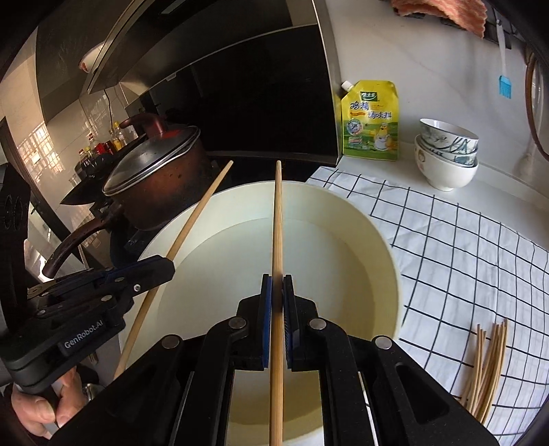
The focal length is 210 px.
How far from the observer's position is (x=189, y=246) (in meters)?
0.29

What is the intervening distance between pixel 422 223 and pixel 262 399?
12.11 inches

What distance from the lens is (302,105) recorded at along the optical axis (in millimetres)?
361

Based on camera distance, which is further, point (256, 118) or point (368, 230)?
point (256, 118)

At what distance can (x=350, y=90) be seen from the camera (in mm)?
340

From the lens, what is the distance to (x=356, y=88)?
33.4cm

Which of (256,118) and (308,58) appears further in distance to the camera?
(256,118)

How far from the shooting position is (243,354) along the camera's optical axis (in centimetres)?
6.7

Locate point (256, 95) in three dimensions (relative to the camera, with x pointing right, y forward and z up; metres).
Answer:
(-0.042, 0.388, 0.303)

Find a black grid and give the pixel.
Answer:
(463, 247)

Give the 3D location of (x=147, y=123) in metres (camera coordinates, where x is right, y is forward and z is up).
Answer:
(-0.229, 0.285, 0.196)

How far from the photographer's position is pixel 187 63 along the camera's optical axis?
1.243 feet

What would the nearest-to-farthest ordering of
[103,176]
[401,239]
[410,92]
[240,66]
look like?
[401,239] → [410,92] → [240,66] → [103,176]

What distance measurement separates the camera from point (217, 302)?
23.0cm

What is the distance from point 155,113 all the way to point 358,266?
0.80 metres

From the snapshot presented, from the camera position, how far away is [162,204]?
264 millimetres

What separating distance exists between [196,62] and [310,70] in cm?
30.2

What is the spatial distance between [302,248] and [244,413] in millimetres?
197
